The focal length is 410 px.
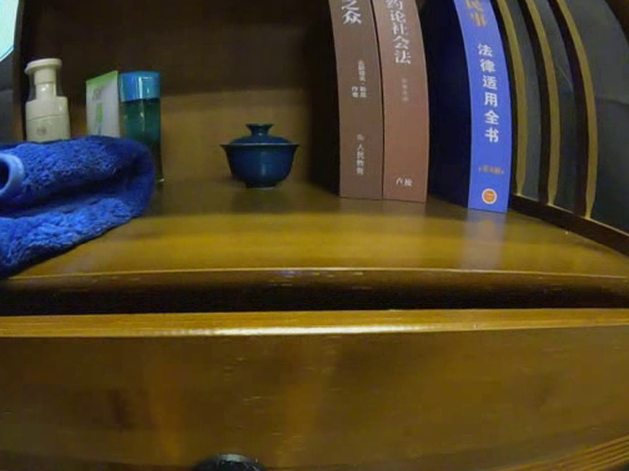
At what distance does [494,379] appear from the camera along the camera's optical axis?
0.123m

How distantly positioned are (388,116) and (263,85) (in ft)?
0.669

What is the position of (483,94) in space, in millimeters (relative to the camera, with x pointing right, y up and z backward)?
(146, 145, -307)

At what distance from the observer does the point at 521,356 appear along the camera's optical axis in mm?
123

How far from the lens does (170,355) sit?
4.11 inches

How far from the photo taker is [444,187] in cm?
37.6

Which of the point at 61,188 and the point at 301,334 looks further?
the point at 61,188

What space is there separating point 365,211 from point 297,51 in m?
0.306

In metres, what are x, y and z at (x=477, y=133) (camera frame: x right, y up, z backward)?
(0.138, 0.104, -0.317)

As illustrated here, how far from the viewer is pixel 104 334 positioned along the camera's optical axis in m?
0.101

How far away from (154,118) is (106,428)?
1.099 ft

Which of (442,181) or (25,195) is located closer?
(25,195)

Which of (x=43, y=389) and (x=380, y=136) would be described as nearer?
(x=43, y=389)

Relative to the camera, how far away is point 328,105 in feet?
1.571

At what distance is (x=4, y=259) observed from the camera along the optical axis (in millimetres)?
127

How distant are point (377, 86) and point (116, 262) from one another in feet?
0.859

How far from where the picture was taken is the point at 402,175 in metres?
0.338
